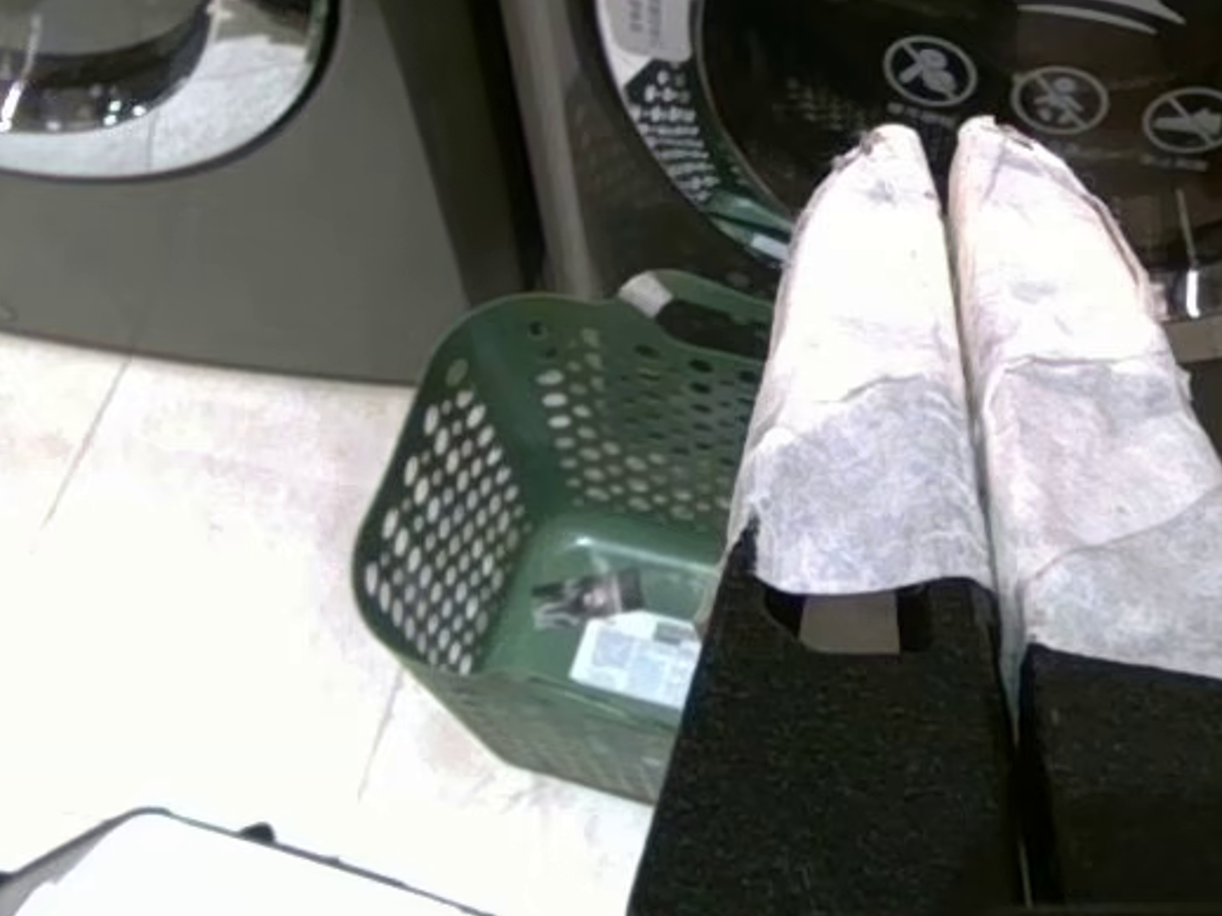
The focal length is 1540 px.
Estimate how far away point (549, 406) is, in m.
1.10
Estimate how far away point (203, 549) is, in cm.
123.5
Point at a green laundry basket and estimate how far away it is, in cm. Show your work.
Pixel: (526, 514)
Opposite edges: (485, 748), (608, 299)
Apparent size = sqrt((608 - 485)**2 + (748 - 299)**2) = 466 px
Actual size ~ 32.4 cm
Distance = focal length * actual size / apparent size = 1540 * 32.4 / 466 = 107.1 cm
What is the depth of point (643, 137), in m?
0.93
